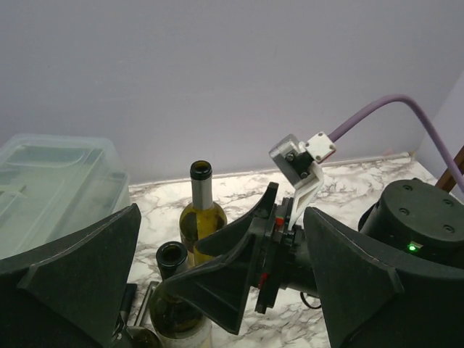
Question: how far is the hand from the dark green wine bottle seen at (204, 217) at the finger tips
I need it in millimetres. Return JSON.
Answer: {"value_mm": 267}

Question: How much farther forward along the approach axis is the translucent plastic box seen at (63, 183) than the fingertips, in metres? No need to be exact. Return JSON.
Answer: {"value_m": 0.20}

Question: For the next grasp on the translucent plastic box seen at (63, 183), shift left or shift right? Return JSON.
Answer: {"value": "left"}

